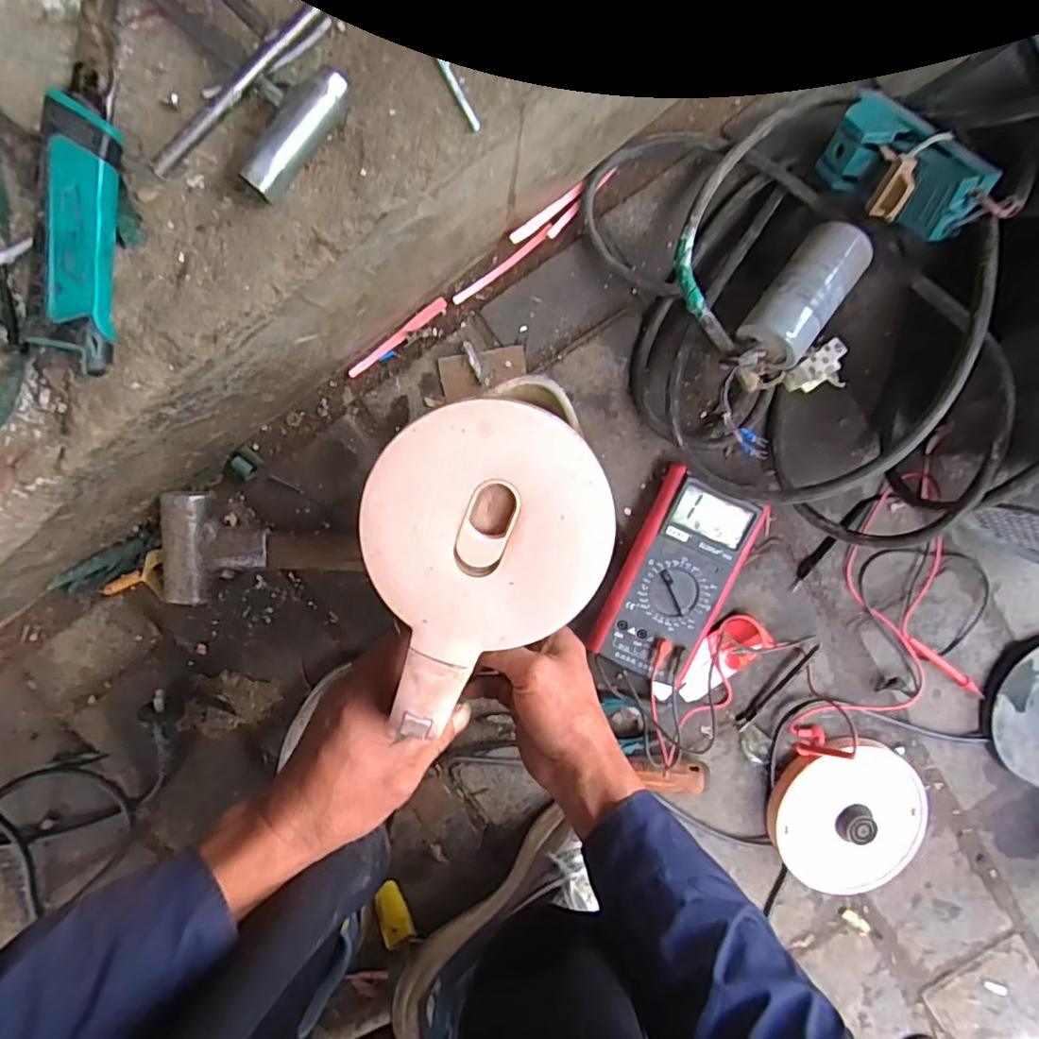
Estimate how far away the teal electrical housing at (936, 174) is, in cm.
41.6
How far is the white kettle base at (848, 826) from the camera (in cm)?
54.8
